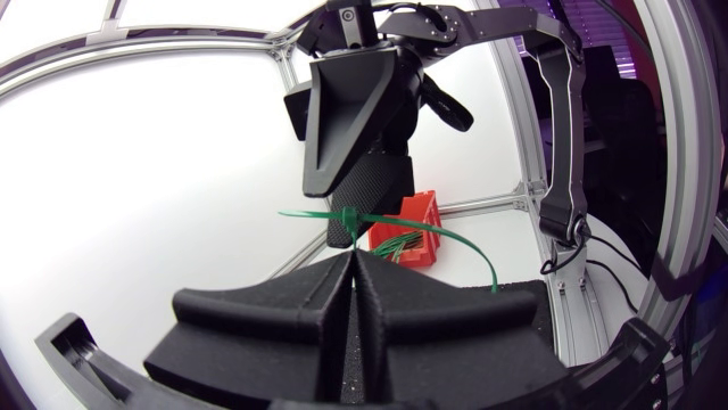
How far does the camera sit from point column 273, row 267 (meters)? 0.748
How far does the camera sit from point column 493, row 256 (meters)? 0.510
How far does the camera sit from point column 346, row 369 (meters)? 0.341
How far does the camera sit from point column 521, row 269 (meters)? 0.428
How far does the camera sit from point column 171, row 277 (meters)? 0.473
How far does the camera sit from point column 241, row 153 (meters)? 0.720
